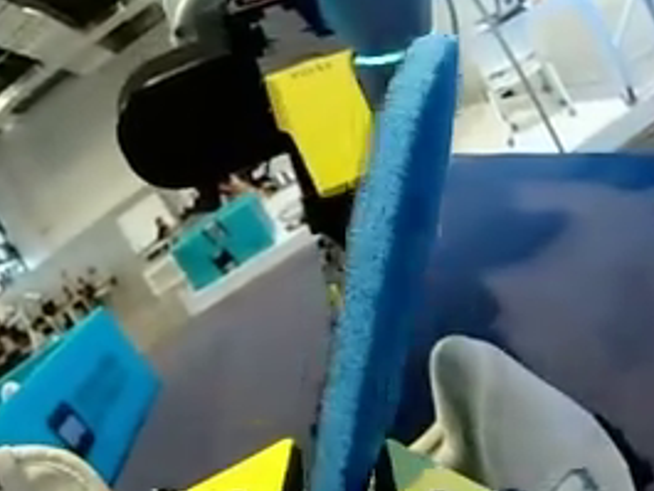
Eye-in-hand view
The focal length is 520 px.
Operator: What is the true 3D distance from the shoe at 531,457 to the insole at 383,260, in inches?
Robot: 2.5 inches
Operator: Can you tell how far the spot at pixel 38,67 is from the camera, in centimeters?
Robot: 678.3 centimeters
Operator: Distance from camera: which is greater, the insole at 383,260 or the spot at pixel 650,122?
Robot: the spot at pixel 650,122
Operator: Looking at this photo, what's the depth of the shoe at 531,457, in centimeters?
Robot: 10.8 centimeters
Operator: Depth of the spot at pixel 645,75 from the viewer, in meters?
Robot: 2.744 meters
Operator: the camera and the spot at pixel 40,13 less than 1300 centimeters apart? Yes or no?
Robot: yes
